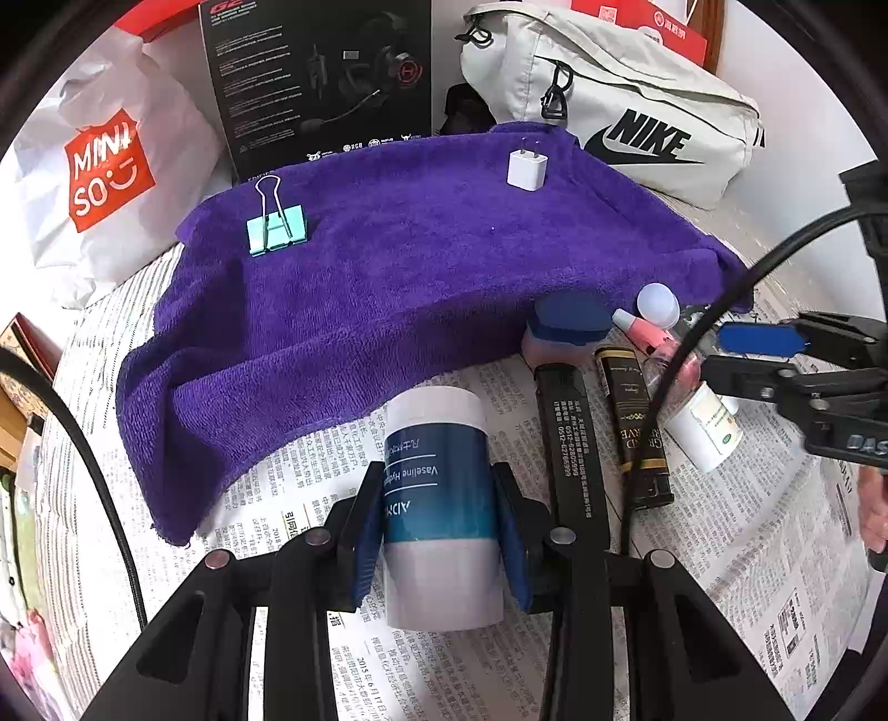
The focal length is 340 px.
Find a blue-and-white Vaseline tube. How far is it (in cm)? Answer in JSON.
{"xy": [439, 504], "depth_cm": 8.9}
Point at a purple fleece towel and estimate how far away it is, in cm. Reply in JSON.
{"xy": [423, 264], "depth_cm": 18.5}
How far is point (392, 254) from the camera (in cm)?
19.0
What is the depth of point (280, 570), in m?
0.061
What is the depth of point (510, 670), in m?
0.085
